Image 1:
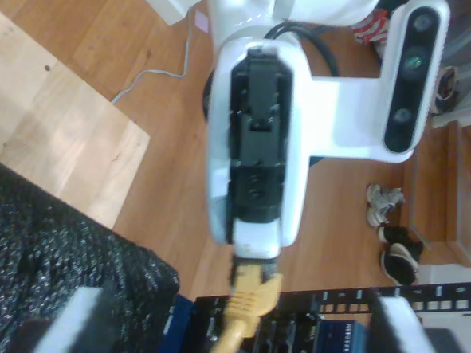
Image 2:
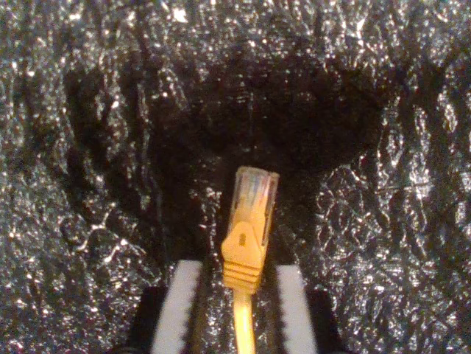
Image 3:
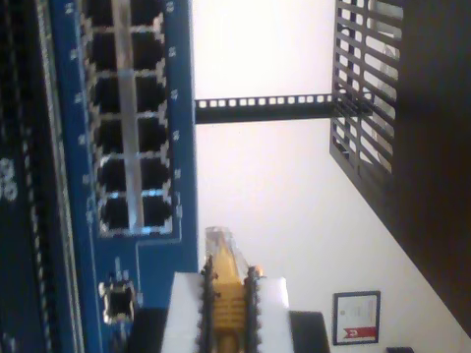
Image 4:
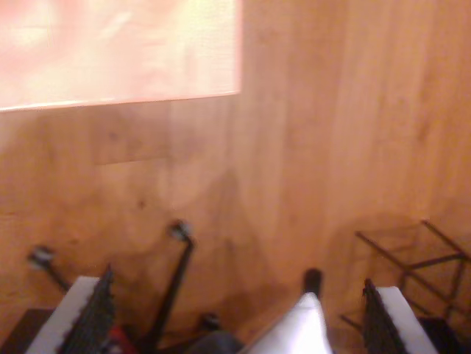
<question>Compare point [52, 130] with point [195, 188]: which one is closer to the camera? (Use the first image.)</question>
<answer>point [52, 130]</answer>
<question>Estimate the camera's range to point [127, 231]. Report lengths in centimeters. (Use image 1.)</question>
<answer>158</answer>
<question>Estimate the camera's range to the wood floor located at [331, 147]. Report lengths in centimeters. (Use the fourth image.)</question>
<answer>39</answer>
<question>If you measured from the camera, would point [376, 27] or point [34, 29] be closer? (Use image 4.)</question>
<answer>point [34, 29]</answer>
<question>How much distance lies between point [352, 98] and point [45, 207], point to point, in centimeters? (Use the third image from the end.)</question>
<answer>9</answer>
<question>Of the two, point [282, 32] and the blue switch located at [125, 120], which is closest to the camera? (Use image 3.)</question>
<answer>blue switch located at [125, 120]</answer>
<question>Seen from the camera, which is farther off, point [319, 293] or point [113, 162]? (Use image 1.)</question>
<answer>point [113, 162]</answer>
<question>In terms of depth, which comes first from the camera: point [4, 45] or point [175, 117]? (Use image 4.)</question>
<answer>point [4, 45]</answer>
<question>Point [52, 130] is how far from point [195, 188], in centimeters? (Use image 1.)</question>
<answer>122</answer>
